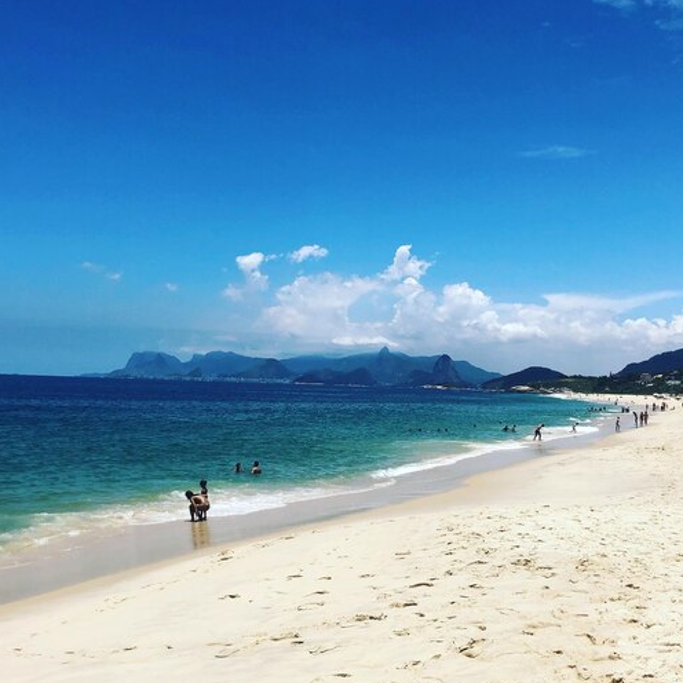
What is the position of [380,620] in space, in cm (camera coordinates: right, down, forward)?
(54, 383, 803)

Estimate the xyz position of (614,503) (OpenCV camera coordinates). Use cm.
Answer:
(851, 508, 1856)

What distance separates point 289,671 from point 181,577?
22.0 feet

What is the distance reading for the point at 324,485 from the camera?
91.3 feet

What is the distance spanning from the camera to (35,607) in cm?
1115

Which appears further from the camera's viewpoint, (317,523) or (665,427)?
(665,427)

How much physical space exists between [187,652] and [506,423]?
7413 cm

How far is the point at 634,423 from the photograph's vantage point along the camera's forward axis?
76317mm

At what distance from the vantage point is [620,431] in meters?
61.9

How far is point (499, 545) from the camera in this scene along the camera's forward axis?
12.1m

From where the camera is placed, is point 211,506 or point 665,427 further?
point 665,427

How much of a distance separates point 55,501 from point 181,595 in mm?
13306

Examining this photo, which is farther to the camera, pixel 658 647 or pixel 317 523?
pixel 317 523

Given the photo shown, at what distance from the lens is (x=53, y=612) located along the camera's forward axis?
1072 cm

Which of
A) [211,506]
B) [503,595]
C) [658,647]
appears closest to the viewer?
[658,647]

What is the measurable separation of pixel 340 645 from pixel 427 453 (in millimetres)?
35262

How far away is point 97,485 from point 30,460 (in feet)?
30.2

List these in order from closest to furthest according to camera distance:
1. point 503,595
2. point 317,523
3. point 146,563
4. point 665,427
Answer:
1. point 503,595
2. point 146,563
3. point 317,523
4. point 665,427

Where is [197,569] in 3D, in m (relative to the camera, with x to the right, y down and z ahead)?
(-3.22, 5.13, 13.19)

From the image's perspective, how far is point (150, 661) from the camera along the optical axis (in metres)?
7.34

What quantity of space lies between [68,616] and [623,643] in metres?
8.87

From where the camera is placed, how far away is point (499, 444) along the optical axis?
49.6 metres

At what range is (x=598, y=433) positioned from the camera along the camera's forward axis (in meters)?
62.6
